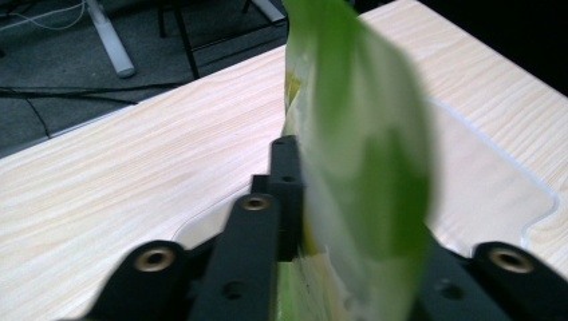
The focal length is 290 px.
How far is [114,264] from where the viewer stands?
24.0cm

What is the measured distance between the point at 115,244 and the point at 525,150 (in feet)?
1.43

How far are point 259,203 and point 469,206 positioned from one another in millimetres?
244

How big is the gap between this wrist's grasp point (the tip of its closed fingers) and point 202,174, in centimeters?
19.8

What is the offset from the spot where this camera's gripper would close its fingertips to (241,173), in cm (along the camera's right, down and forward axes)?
(-5.2, 0.7, 18.0)

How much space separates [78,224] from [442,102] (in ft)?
1.36

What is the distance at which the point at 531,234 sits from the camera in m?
0.28

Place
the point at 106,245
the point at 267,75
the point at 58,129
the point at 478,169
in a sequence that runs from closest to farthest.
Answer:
the point at 478,169 → the point at 106,245 → the point at 267,75 → the point at 58,129

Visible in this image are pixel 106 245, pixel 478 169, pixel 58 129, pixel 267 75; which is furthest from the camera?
pixel 58 129

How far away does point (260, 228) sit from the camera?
64 millimetres

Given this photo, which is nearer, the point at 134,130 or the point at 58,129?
the point at 134,130

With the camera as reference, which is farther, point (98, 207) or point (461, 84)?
point (461, 84)

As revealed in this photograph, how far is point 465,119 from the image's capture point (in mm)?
346

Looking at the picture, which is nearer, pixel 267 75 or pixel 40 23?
pixel 267 75

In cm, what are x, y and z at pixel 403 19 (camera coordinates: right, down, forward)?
(18.8, -21.8, 44.6)

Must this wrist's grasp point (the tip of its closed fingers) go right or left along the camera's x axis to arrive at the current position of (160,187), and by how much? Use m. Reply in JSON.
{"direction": "left", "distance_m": 0.128}

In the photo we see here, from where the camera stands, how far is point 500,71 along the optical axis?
1.295 feet

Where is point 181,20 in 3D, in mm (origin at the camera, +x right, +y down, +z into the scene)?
(-336, -464, 959)

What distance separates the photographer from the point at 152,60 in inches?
50.12

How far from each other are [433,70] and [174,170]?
1.154 feet

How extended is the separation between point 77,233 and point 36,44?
1.50m

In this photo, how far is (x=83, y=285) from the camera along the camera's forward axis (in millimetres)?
230

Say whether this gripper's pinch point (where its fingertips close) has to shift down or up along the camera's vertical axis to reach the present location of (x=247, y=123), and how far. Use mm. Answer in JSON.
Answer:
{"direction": "up", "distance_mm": 47}

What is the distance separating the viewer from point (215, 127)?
31.9 cm

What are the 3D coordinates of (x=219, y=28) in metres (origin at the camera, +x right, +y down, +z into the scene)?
(-0.304, -0.629, 1.382)

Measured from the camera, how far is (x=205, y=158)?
0.30 metres

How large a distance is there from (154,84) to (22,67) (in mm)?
569
